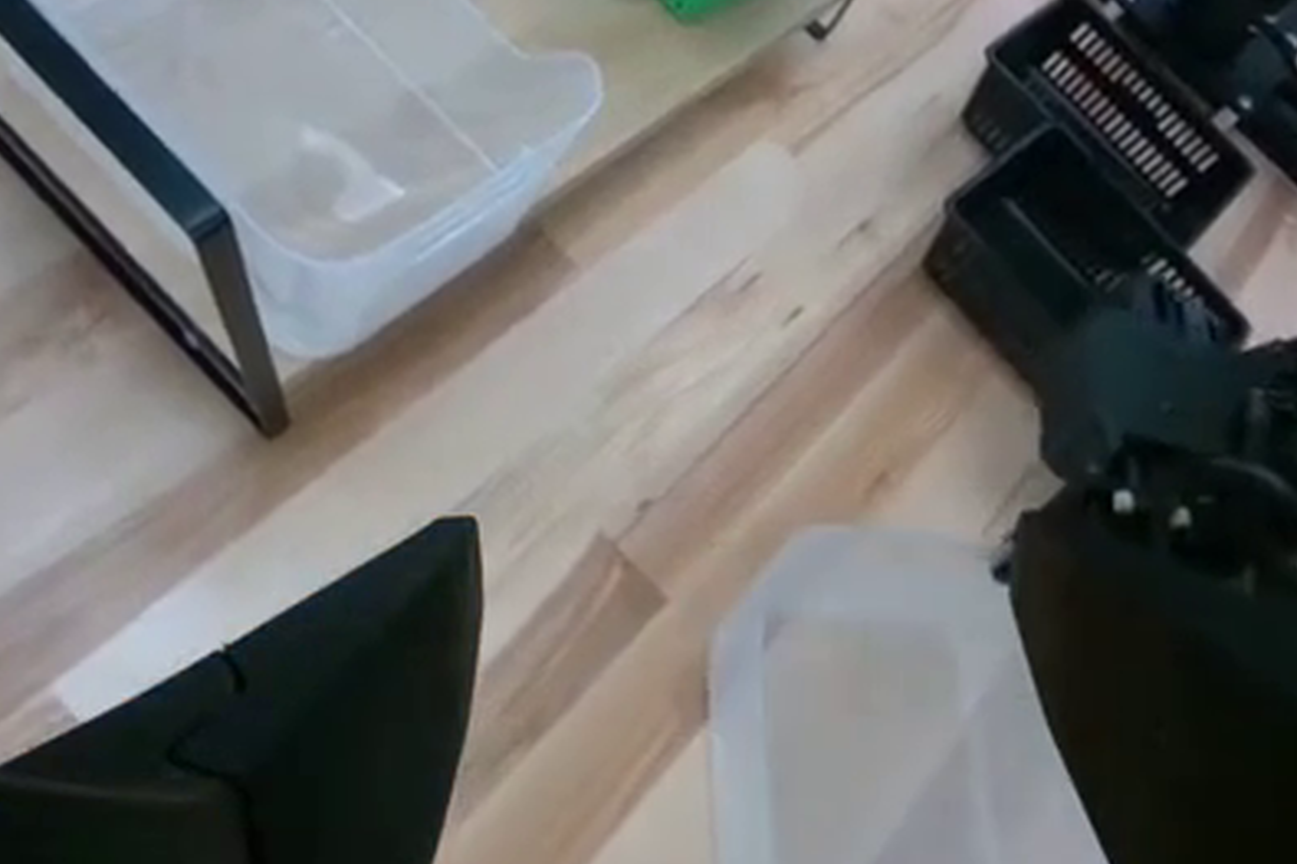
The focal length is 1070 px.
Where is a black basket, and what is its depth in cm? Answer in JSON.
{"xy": [1075, 77], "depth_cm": 66.4}
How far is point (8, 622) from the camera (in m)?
0.355
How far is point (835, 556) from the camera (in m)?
0.480
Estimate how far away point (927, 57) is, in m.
0.654
